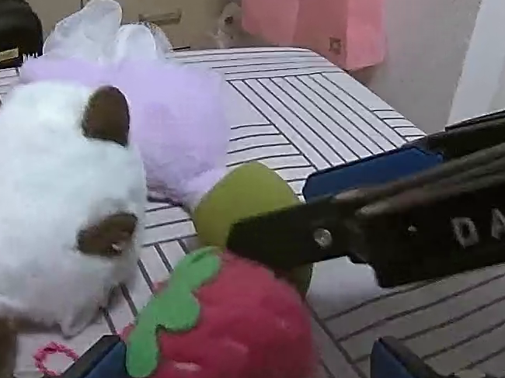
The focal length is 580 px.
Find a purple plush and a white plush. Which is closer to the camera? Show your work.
Purple plush: at (179, 126), depth ≈ 24.6 cm
White plush: at (27, 183), depth ≈ 16.1 cm
Depths: 16.1 < 24.6
Closer: white plush
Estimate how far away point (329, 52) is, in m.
0.87
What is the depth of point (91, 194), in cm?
16.7
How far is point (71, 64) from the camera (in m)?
0.26
